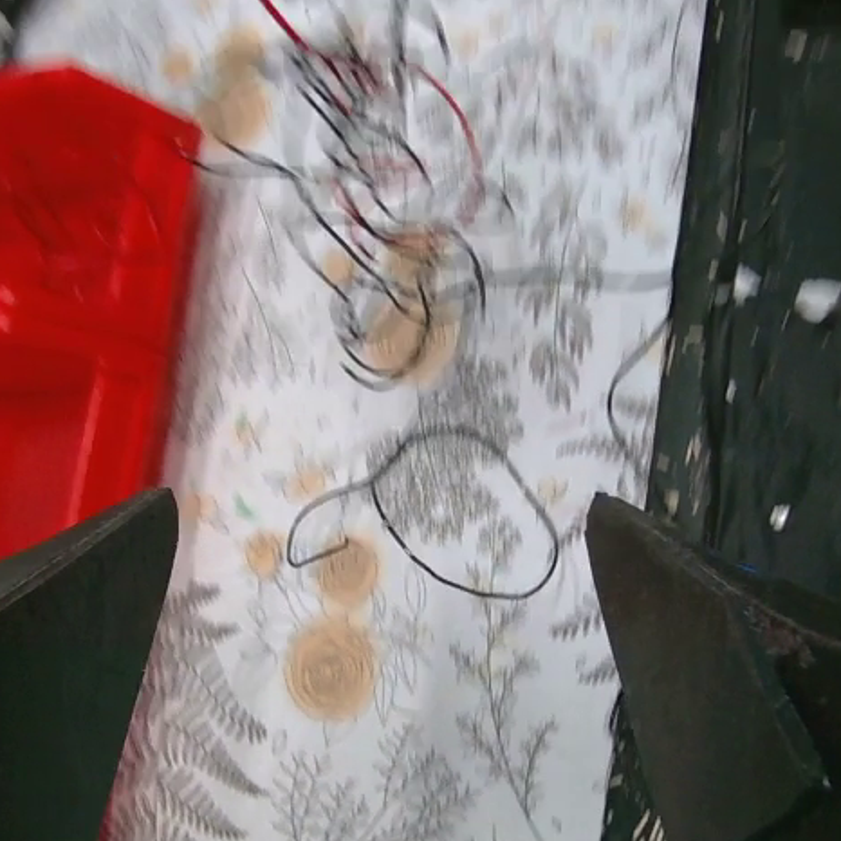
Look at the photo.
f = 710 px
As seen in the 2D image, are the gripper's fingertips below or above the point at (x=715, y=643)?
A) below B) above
B
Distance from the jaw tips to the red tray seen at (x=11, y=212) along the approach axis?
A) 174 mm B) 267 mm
B
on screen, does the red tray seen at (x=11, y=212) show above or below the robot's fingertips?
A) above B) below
A
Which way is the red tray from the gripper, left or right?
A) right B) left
B
